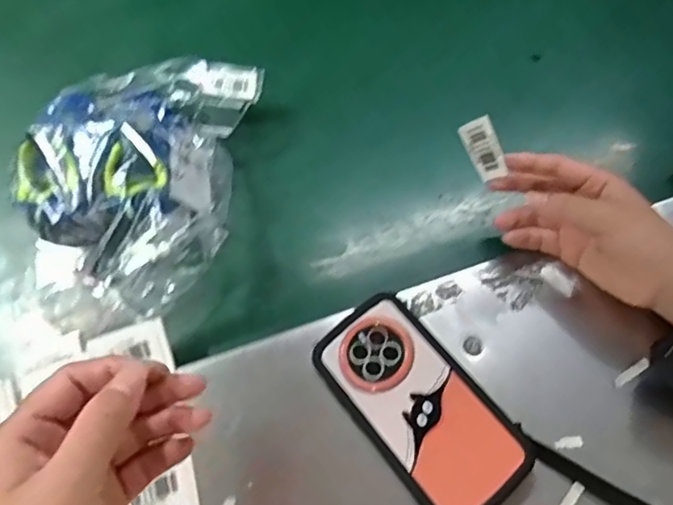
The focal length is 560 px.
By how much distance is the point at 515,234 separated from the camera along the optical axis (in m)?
0.440

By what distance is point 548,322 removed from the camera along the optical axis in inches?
16.84

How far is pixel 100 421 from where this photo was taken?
0.253 m

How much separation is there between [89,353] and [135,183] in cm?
14.2

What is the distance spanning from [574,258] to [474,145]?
12.1 centimetres

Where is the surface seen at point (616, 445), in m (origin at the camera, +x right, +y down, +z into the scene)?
(0.199, 0.137, 0.380)

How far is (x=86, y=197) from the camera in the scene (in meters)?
0.482

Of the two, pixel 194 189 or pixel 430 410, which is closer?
pixel 430 410

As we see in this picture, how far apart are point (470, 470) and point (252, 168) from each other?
347 millimetres

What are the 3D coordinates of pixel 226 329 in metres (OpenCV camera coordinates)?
(-0.090, 0.065, 0.490)

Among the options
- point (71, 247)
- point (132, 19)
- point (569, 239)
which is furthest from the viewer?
point (132, 19)

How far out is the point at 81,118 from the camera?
1.777ft

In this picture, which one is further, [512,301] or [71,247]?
[71,247]

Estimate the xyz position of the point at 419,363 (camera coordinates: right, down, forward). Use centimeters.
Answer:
(6.2, 8.1, 40.5)

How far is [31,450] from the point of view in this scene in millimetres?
258

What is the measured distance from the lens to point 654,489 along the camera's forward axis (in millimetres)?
362

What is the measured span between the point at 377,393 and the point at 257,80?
1.070ft

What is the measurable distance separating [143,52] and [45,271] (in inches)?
13.38

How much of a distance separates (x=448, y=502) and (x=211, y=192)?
342mm

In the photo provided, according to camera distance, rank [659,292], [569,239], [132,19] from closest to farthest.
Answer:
[659,292]
[569,239]
[132,19]

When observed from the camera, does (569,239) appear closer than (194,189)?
Yes

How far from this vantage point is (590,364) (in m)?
0.418

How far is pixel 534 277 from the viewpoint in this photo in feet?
1.425
